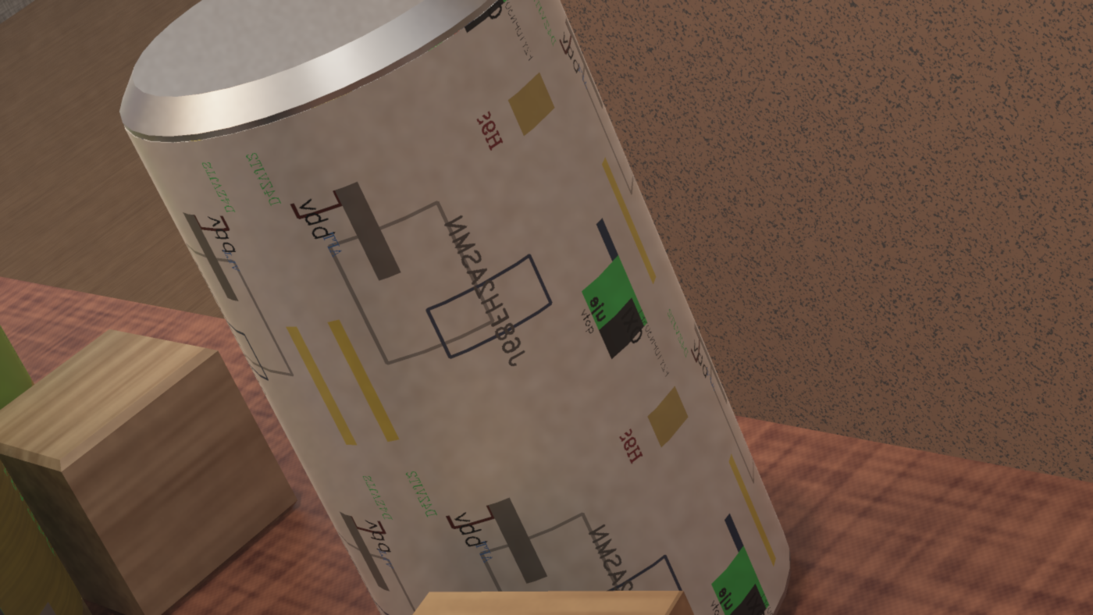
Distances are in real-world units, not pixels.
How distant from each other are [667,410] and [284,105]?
7.8 centimetres

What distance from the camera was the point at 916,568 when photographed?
0.369 metres

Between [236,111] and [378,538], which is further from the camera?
[378,538]

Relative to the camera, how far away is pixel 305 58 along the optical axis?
0.310 metres

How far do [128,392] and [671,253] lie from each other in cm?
54.6

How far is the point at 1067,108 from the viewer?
76.5 cm

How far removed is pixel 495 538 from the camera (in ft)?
1.113

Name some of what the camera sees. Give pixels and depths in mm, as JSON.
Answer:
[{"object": "block", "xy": [142, 469], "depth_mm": 444}]

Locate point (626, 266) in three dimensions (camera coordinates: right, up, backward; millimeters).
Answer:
(12, 6, -338)

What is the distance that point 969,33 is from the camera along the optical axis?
2.548 feet

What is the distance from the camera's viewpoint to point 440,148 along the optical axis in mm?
314

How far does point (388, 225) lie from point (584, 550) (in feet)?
0.199

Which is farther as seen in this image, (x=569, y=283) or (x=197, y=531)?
(x=197, y=531)

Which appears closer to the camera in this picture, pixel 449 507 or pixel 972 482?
pixel 449 507

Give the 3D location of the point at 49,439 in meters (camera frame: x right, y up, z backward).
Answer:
(-0.096, -0.026, -0.444)

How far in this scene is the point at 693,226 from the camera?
95.3 cm

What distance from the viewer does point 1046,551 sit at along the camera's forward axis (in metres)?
0.360

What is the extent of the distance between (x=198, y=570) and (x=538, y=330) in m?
0.152
